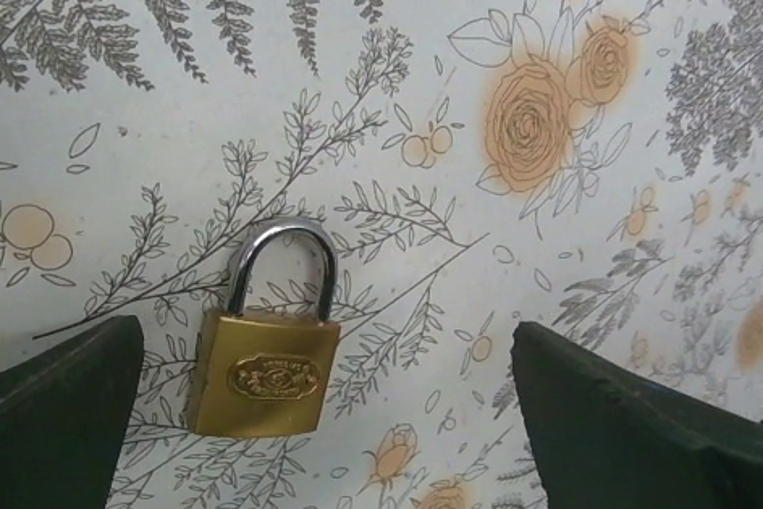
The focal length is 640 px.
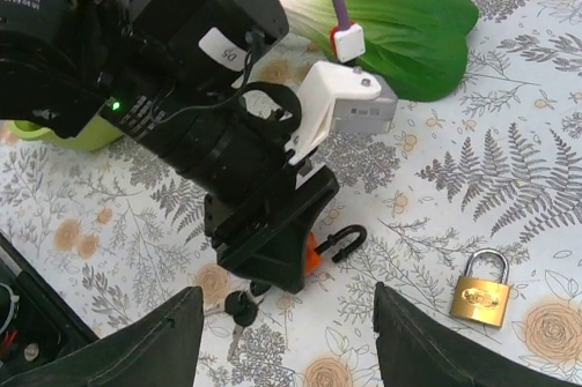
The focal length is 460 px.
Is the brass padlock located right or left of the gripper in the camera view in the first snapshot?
left
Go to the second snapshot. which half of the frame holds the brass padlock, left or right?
right
